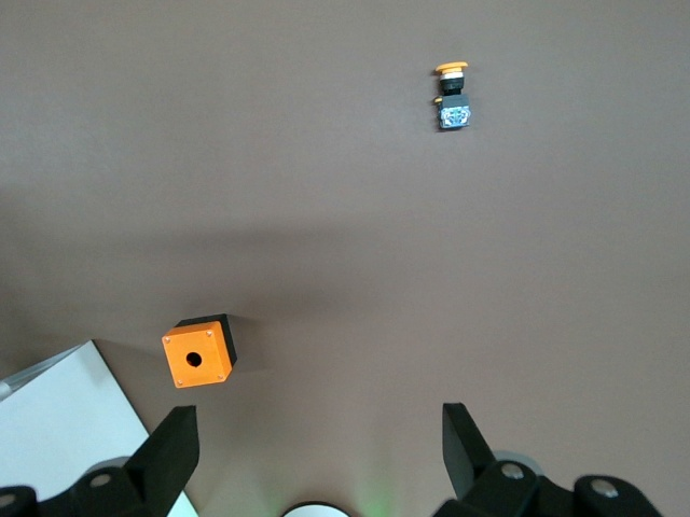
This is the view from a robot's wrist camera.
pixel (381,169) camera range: 22.2 inches
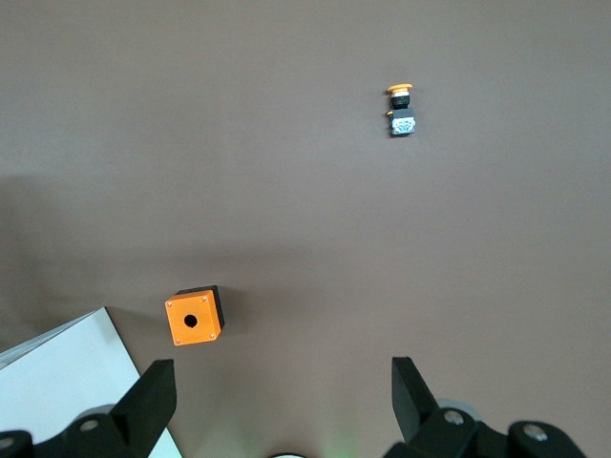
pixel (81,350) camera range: 22.3 inches
